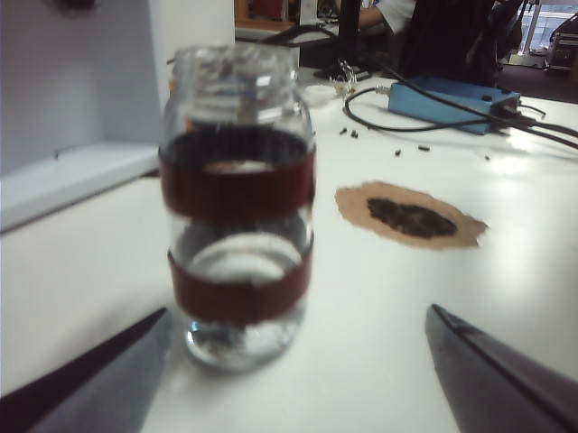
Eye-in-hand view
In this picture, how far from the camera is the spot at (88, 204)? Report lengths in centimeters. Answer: Depth: 33.9 cm.
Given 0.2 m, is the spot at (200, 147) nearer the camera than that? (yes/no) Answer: Yes.
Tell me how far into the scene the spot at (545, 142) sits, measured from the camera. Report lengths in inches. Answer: About 18.8 in from the camera.
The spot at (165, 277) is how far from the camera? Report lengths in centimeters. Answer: I'd estimate 26.6 cm.
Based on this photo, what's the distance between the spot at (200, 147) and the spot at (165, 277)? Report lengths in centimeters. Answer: Close to 14.6 cm.
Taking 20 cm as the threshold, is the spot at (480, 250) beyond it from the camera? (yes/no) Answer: Yes.
